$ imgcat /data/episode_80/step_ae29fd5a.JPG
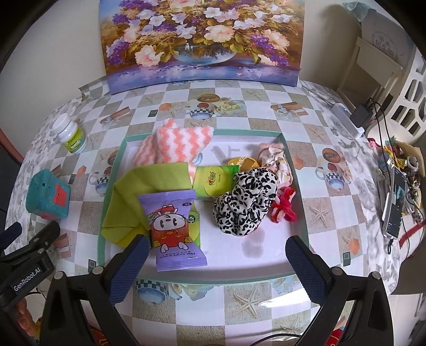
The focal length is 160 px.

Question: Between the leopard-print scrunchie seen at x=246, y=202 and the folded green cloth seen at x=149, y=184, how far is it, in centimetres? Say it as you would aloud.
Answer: eleven centimetres

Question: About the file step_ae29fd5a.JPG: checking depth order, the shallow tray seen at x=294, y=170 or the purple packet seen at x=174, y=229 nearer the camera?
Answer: the purple packet

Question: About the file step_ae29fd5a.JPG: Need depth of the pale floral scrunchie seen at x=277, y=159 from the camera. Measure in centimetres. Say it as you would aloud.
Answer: twenty-three centimetres

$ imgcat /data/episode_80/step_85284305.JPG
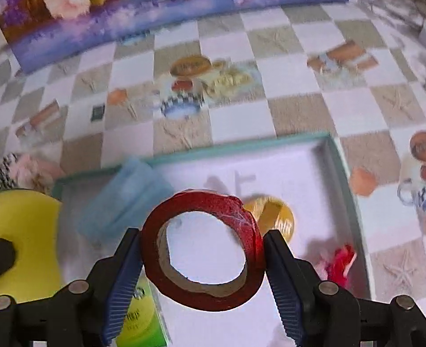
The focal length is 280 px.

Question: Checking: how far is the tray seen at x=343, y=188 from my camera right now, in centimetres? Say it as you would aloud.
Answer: twenty-three centimetres

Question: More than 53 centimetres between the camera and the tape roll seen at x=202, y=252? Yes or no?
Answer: no

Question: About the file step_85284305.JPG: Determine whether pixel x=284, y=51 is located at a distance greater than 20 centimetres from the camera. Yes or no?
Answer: yes

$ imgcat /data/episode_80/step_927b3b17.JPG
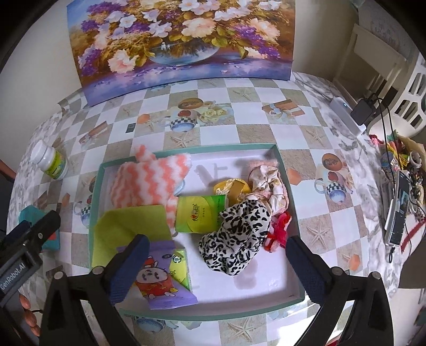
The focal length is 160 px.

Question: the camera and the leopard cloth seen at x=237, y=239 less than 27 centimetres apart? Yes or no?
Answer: yes

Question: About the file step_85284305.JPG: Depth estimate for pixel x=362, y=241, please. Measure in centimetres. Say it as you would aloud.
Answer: nineteen centimetres

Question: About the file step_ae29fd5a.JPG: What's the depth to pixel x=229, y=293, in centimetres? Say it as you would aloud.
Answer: eighteen centimetres

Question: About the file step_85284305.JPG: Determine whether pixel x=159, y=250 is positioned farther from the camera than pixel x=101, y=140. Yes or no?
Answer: no

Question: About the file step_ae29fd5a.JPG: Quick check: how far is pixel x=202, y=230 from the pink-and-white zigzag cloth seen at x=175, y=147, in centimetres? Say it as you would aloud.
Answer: twelve centimetres

